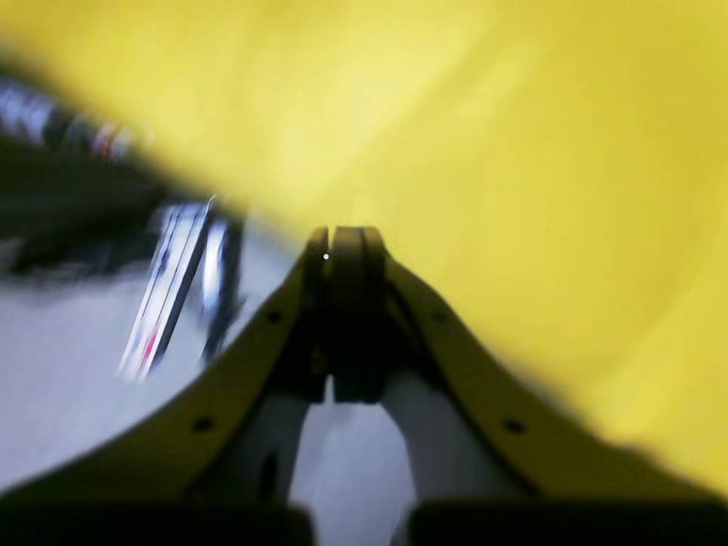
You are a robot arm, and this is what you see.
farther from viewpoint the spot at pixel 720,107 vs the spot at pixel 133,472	the spot at pixel 720,107
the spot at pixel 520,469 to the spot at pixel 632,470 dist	0.013 meters
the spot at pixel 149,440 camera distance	0.051 meters
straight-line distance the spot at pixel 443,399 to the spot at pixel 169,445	0.038 meters
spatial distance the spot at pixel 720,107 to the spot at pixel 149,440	0.224 meters
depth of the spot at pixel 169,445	0.050 meters
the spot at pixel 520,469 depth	0.048 meters
